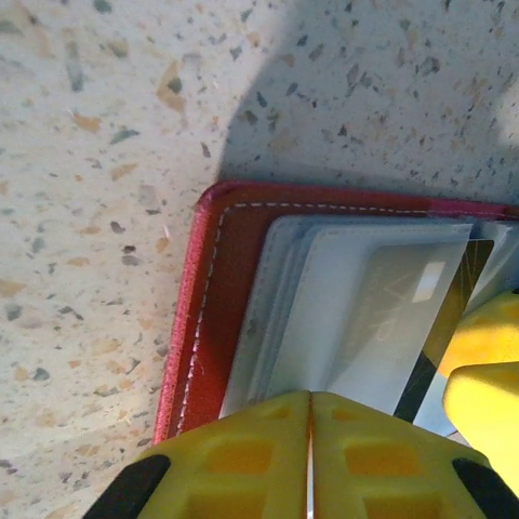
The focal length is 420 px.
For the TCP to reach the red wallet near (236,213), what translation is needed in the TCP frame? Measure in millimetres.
Left 12 millimetres, up 49 millimetres and back 4 millimetres
